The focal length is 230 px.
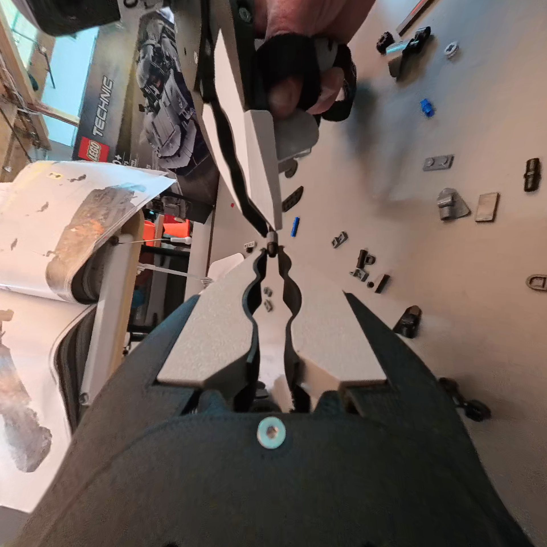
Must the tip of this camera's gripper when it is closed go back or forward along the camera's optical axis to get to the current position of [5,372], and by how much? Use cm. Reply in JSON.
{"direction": "forward", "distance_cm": 11.8}

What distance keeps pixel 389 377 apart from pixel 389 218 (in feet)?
0.500

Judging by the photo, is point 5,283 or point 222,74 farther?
point 5,283

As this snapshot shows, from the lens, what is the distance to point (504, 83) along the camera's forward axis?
0.447ft

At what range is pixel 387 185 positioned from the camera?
0.620ft

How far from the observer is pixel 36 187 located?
33.1 centimetres

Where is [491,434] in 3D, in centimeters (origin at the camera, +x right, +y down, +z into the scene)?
(11.3, 8.4, 11.9)

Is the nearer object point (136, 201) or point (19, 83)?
point (136, 201)

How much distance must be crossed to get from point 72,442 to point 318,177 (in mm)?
271

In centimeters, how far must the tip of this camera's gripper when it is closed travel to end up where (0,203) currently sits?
44.1

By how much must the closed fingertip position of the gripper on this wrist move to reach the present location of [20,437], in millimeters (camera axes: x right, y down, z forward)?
(-301, 211, 122)

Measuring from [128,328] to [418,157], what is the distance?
53.14 inches

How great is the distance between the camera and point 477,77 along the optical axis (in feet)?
0.486

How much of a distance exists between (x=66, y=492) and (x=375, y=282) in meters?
0.185

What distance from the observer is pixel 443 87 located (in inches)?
6.45

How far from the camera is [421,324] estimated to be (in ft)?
0.504

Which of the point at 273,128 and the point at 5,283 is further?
the point at 5,283

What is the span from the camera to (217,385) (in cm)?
6.5

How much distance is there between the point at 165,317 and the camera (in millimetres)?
1267

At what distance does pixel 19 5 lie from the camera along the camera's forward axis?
11.5cm

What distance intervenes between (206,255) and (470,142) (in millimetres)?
490

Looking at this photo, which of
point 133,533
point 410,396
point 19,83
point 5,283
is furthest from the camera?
point 19,83

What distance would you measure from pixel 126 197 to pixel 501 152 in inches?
15.05

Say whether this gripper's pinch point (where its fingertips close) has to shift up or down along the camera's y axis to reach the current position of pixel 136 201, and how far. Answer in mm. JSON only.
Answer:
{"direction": "up", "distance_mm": 82}

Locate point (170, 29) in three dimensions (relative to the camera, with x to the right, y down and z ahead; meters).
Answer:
(-0.227, -0.537, 0.505)

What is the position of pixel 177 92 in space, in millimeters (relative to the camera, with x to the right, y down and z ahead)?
(-212, -400, 507)

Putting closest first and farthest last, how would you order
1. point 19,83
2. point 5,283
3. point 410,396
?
point 410,396 < point 5,283 < point 19,83
